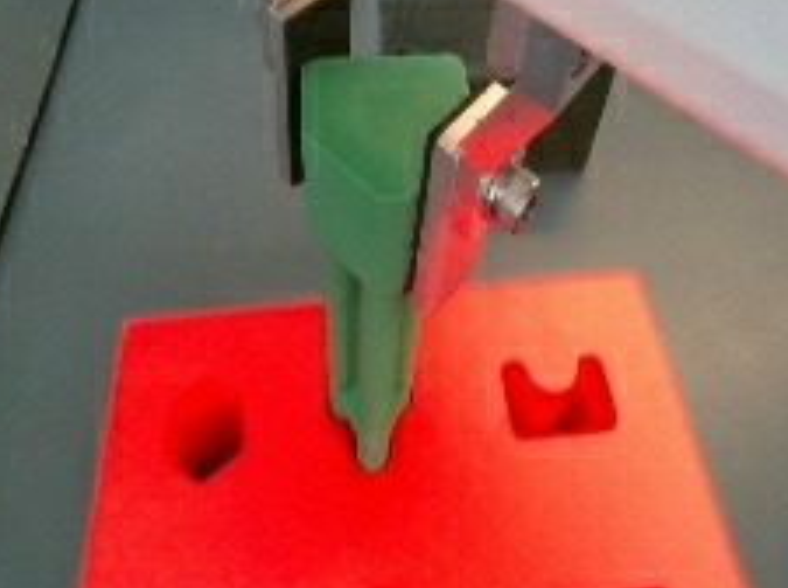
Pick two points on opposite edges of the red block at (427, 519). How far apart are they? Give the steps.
Real size ~ 22.7 cm
Edge pixels: (96, 519), (719, 519)
Size in pixels = 719 - 96 = 623 px
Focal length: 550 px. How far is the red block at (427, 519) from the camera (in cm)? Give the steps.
Distance from the camera = focal length * real size / size in pixels = 550 * 22.7 / 623 = 20.0 cm
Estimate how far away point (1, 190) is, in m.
0.355
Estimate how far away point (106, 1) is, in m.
0.460
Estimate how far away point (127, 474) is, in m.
0.216
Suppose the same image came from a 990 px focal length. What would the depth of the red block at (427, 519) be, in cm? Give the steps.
Distance from the camera = focal length * real size / size in pixels = 990 * 22.7 / 623 = 36.1 cm
